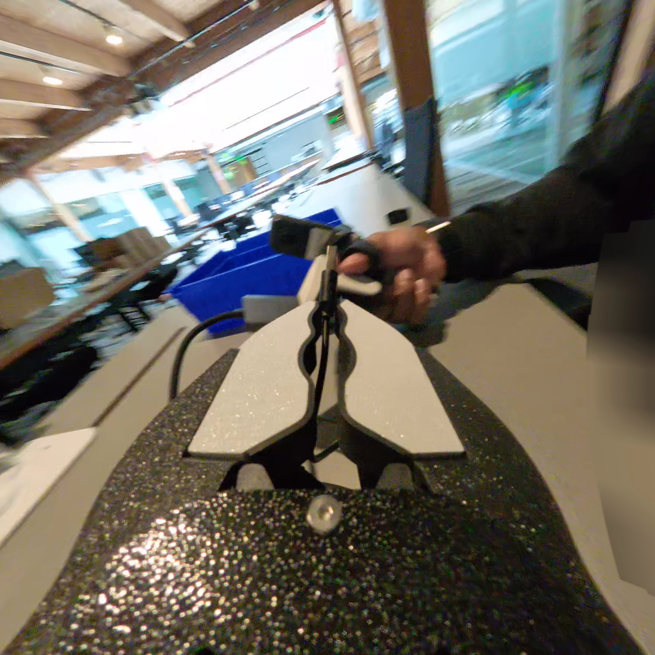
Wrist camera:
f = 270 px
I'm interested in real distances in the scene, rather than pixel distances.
For the log: distance between pixel x=111, y=247 and pixel x=513, y=184?
=> ~3.96 m
which one is more distant pixel x=30, y=95 or pixel x=347, y=215
=> pixel x=30, y=95
How far do you reckon pixel x=249, y=222 is from pixel x=223, y=216?
=> ~0.64 m
Give me the direct distance from pixel x=347, y=215 to pixel x=217, y=425.
=> ~1.10 m
